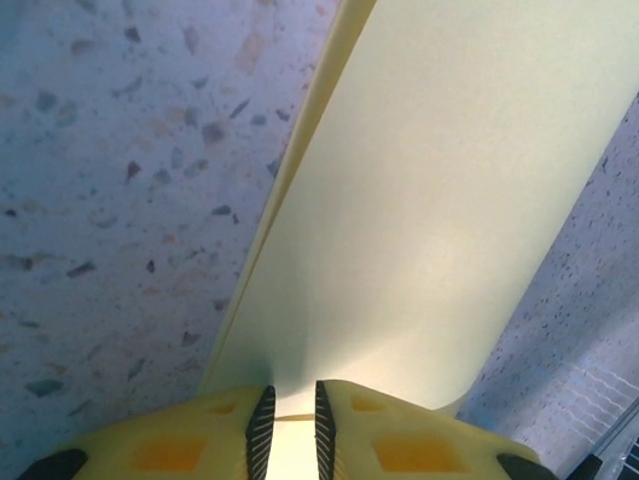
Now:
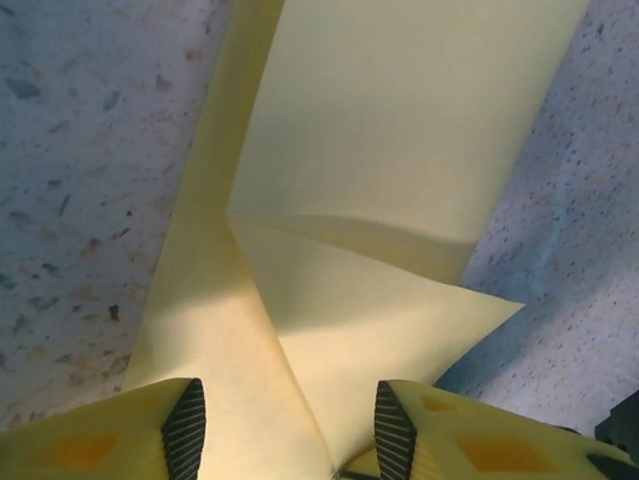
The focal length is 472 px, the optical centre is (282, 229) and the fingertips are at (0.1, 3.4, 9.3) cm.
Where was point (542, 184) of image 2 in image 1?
[537, 302]
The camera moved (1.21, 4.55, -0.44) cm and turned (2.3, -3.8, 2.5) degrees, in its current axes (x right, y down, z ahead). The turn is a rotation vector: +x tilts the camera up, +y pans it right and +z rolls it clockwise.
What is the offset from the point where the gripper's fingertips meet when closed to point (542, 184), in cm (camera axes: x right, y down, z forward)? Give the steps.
Match in image 1: (537, 302)
Lens distortion: small
Corrected for the turn = (537, 302) rotated by (-2.3, 3.8, -2.5) degrees = (584, 312)
Parallax in y = 312 - 184 = 128 px
Pixels from centre = 312 - 229 = 83 px
Depth = (focal length × move down - pixels from centre × move ahead) / parallax = (472 × 4.55 - 83 × (-0.44)) / 128 = (2147.6 - (-36.52)) / 128 = 2184.12 / 128 = 17.1 cm
Right of the camera = (x - centre x) × depth / focal length = (542 - 282) × 17.1 / 472 = 9.4 cm
Down from the camera = (y - centre y) × depth / focal length = (184 - 229) × 17.1 / 472 = -1.6 cm
Offset = (right, down, depth) - fingertips = (9.4, -1.6, 17.1) - (0.1, 3.4, 9.3) = (9.3, -5.0, 7.8) cm
Between the fingers? no
